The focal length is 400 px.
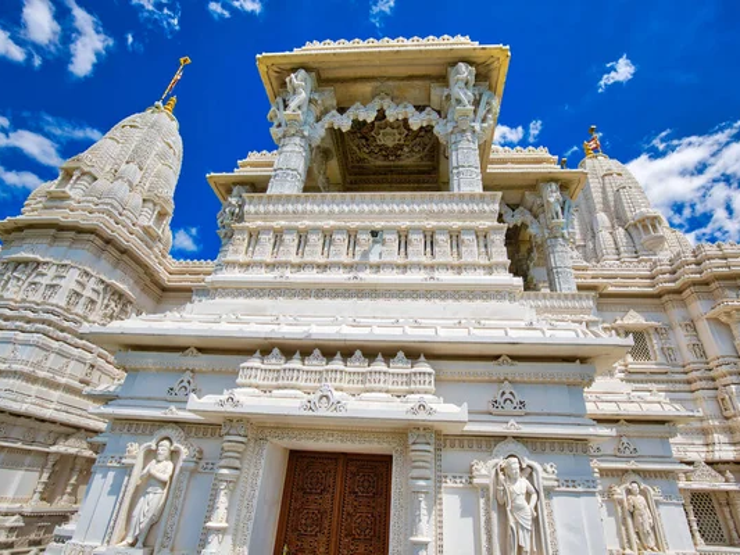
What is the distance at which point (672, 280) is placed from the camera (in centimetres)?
1718

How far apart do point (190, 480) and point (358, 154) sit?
12145mm

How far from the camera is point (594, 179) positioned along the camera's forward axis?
116 feet

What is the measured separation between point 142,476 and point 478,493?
5.23m

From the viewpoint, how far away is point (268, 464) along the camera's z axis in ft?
21.4

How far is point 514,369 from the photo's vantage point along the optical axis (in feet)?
21.8

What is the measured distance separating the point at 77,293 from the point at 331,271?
1309 centimetres

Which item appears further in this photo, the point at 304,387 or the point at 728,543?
the point at 728,543

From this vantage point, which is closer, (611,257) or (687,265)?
(687,265)

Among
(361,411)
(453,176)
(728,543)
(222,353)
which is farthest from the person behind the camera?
(728,543)

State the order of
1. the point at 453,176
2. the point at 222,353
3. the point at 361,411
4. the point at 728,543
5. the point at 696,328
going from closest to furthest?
the point at 361,411 < the point at 222,353 < the point at 453,176 < the point at 728,543 < the point at 696,328

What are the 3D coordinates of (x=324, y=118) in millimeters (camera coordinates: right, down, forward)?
(-1400, -4928, 12504)

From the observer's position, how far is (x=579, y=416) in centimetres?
620

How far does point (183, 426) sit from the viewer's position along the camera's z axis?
6965 millimetres

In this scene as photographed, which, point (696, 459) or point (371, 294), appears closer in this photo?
point (371, 294)

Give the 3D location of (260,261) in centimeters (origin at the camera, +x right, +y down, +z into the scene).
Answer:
(-247, -37, 922)

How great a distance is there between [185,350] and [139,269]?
14.0 metres

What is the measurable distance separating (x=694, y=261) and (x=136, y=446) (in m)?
20.7

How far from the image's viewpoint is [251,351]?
7.47m

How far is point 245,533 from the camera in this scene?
6000 mm

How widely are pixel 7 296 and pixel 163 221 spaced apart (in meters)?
8.25

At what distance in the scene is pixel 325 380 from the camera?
22.0 feet

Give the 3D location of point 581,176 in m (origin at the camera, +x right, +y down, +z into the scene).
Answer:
(7.95, -3.79, 14.78)
